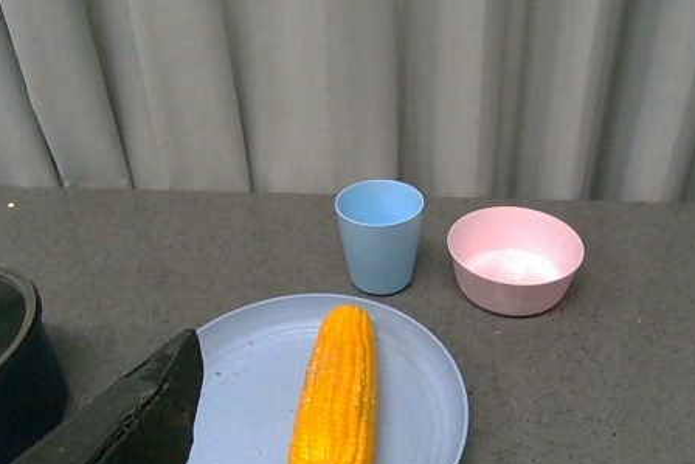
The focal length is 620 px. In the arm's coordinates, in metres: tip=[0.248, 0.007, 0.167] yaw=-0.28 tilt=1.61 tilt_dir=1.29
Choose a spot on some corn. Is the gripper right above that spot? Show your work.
Corn: at (332, 450)
Spot straight below the gripper: below the picture
Offset right in the picture: about -0.050 m
Offset up in the picture: about 0.171 m
Picture right, in the arm's axes = (cos(yaw), sin(yaw)) = (cos(-0.28), sin(-0.28)) = (0.961, -0.276)
Picture up, in the arm's axes = (-sin(yaw), cos(yaw)) = (0.276, 0.961)
Move = offset right * picture right + offset up * picture up = -0.050 * (0.961, -0.276) + 0.171 * (0.276, 0.961) = (-0.001, 0.178) m
Goal = tip + move = (0.248, 0.007) + (-0.001, 0.178) = (0.247, 0.185) m
Distance to move = sqrt((-0.001)^2 + 0.178^2) = 0.178 m
Lined up (within 0.02 m)? 0.178 >= 0.02, so no
